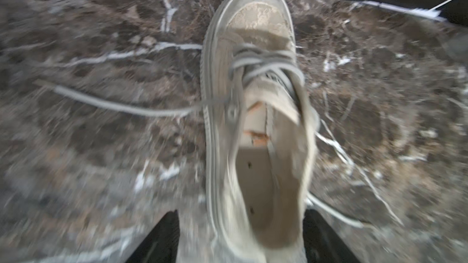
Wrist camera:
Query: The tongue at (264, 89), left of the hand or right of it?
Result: right
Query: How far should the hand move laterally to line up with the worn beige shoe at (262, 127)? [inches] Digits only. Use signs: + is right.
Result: +1.0
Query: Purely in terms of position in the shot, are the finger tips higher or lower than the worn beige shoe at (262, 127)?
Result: Lower.
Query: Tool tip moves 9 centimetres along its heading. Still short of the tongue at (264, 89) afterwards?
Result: No.
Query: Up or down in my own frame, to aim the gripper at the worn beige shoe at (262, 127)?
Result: down
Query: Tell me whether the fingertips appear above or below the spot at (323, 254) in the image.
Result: Above.
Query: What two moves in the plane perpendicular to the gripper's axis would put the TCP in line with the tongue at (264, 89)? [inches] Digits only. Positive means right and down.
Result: (+0.7, -1.2)
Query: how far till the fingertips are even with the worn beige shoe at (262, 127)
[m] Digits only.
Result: 0.118
